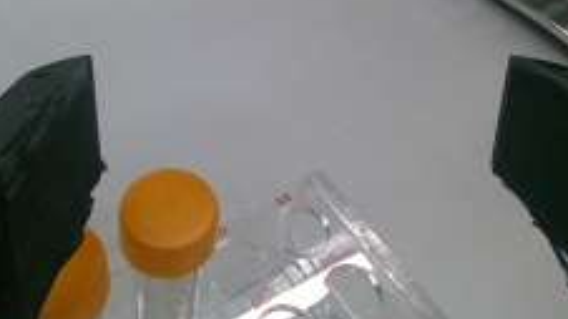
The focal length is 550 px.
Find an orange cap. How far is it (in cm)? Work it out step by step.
Location: (169, 207)
Edges: (168, 169), (168, 277)
Apparent span = 277 - 169 = 108 px
Physical span ~ 2.2 cm
Depth = focal length * physical span / apparent span = 550 * 2.2 / 108 = 11.2 cm
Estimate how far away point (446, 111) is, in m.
0.31
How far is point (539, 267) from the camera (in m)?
0.25
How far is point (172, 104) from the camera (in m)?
0.30
